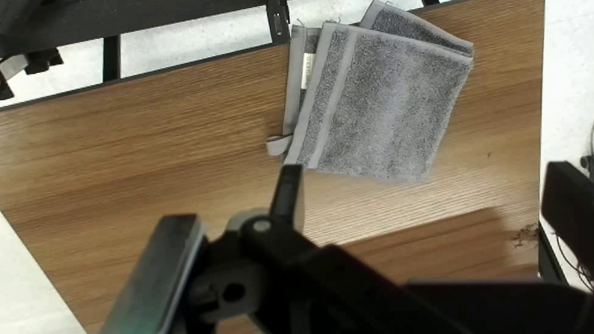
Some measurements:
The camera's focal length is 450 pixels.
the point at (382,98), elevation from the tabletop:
0.030 metres
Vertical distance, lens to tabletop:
0.444 metres
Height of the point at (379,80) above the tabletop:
0.028 metres
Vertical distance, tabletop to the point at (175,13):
0.000 metres
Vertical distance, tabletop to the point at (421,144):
0.036 metres
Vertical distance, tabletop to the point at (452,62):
0.032 metres
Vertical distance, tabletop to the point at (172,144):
0.000 metres
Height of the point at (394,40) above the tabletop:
0.024 metres
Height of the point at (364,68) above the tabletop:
0.026 metres
